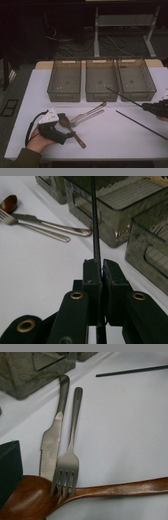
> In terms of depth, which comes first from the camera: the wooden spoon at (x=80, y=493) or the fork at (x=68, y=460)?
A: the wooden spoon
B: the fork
A
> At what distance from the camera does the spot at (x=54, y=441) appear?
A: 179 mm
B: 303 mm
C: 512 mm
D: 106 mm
A
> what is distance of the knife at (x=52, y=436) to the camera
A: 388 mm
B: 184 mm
B
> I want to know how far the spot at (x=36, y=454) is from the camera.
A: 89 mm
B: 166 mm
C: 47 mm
B
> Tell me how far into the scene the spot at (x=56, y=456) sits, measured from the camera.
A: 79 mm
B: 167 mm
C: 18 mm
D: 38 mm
B
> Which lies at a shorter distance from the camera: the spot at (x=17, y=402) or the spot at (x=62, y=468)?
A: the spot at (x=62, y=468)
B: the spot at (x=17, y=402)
A
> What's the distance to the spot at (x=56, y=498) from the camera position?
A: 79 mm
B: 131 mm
B
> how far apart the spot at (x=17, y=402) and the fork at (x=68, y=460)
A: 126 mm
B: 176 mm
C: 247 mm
A
